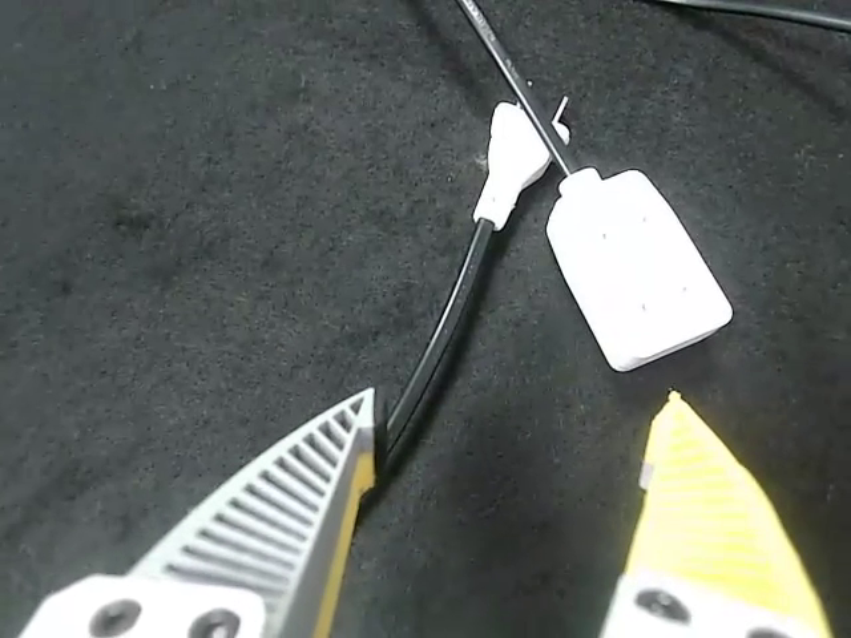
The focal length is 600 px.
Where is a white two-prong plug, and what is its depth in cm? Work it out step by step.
Pixel: (513, 158)
Edges: (488, 163), (542, 174)
Apparent size = sqrt((542 - 488)^2 + (174 - 163)^2) = 55 px
True size: about 1.7 cm
Distance from the camera = focal length * true size / apparent size = 600 * 1.7 / 55 = 18.5 cm
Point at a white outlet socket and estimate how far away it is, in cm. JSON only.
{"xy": [636, 267], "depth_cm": 15.6}
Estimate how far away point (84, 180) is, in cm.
20.0
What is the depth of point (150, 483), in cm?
16.5
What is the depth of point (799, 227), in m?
0.179
